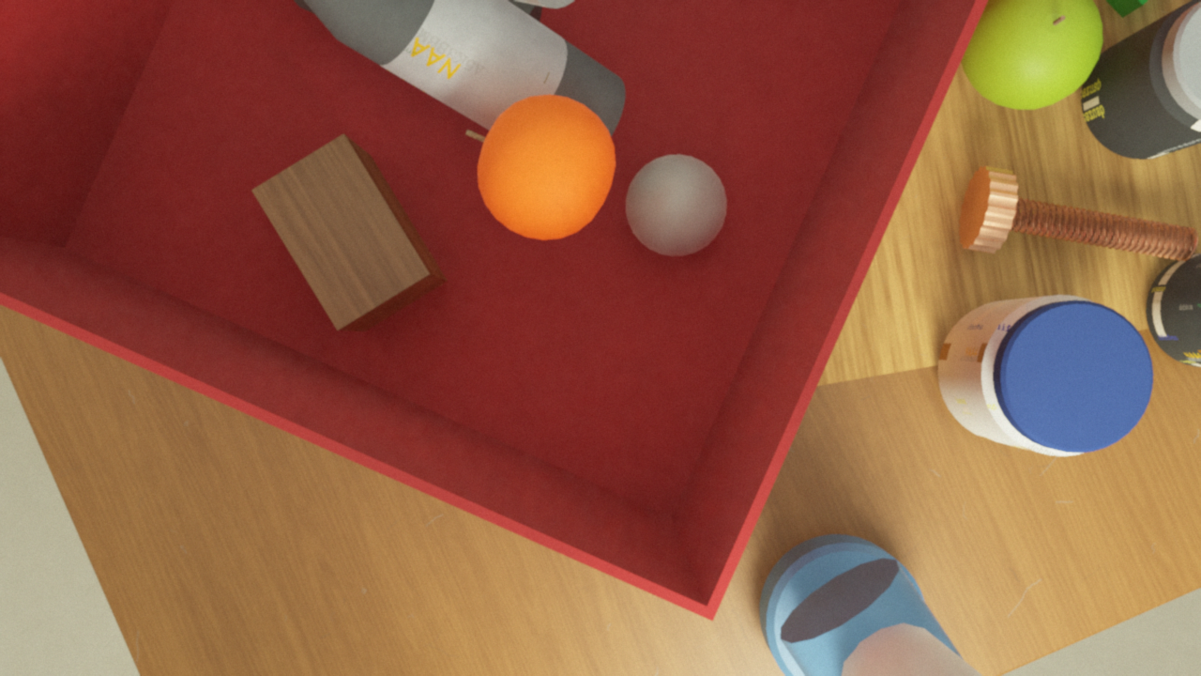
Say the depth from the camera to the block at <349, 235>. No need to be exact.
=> 58 centimeters
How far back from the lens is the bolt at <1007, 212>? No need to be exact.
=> 60 centimeters
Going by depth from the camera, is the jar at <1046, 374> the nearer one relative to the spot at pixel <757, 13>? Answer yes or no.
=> yes
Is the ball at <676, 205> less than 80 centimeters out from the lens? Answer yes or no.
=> yes
